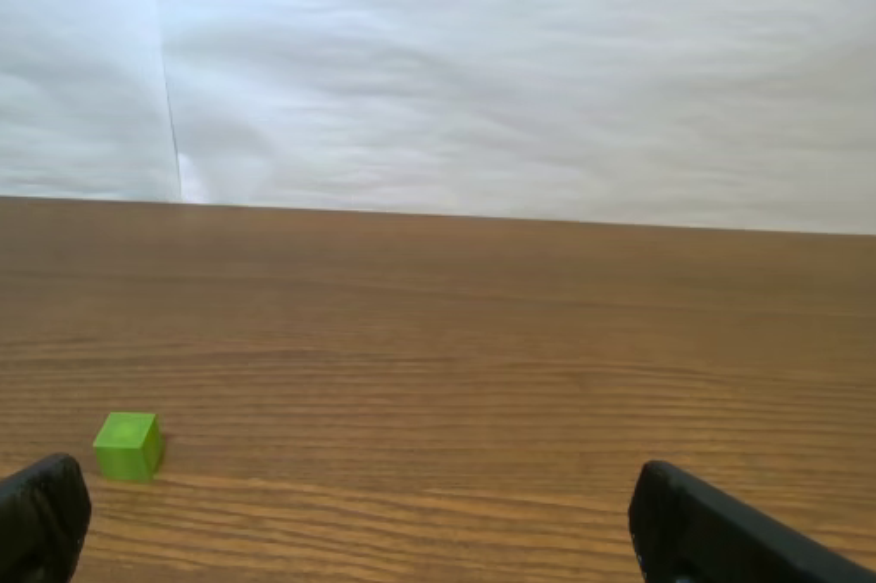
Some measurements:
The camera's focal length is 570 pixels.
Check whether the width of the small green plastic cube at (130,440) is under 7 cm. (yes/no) Yes
